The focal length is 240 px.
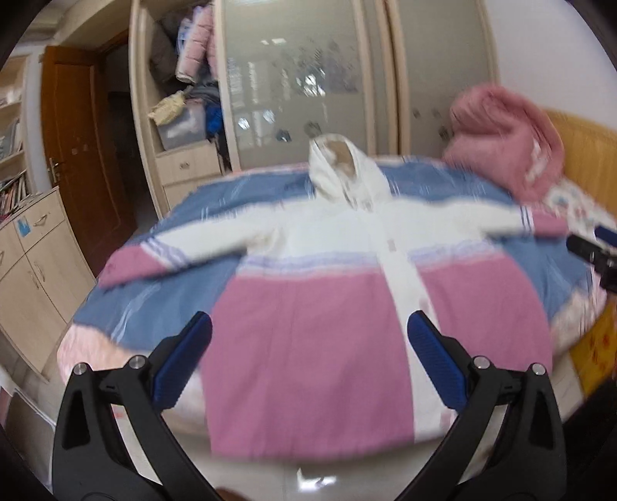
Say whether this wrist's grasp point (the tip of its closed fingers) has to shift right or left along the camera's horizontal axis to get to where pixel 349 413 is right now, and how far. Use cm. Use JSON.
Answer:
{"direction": "right", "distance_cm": 4.5}

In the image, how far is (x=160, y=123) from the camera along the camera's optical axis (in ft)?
3.569

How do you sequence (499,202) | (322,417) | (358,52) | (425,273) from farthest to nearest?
1. (358,52)
2. (499,202)
3. (425,273)
4. (322,417)

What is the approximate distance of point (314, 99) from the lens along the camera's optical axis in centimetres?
109.6

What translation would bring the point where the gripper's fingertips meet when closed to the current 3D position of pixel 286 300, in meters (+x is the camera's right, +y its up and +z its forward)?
(-0.031, -0.042, 0.194)

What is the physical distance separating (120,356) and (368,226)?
0.550m

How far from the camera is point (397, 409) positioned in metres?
0.216

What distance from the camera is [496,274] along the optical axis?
0.322 meters

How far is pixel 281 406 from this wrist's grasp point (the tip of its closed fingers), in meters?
0.167

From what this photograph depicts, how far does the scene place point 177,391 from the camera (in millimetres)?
67

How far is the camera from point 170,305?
34.0 cm

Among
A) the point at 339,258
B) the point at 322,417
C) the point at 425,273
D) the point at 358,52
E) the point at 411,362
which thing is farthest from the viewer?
the point at 358,52

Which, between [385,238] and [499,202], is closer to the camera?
[385,238]

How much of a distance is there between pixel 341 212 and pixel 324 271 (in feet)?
0.824

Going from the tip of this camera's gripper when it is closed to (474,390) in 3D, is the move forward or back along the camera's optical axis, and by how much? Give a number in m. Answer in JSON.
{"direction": "back", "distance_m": 0.080}

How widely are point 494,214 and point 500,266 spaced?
0.223 m

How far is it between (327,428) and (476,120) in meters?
1.206

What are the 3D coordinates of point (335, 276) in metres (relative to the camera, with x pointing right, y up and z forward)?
(0.041, -0.048, 0.363)

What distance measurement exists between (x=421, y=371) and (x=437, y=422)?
0.253ft

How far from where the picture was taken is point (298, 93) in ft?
3.516

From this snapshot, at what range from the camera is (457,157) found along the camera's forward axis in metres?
0.972

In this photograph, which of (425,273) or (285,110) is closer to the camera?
(425,273)

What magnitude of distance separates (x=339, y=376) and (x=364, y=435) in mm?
82

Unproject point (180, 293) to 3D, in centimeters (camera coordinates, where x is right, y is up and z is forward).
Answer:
(-22.2, -8.5, 36.2)

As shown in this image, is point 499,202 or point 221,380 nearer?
point 221,380

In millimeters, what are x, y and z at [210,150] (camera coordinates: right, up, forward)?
(-576, 555, 1229)

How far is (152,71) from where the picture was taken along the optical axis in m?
0.954
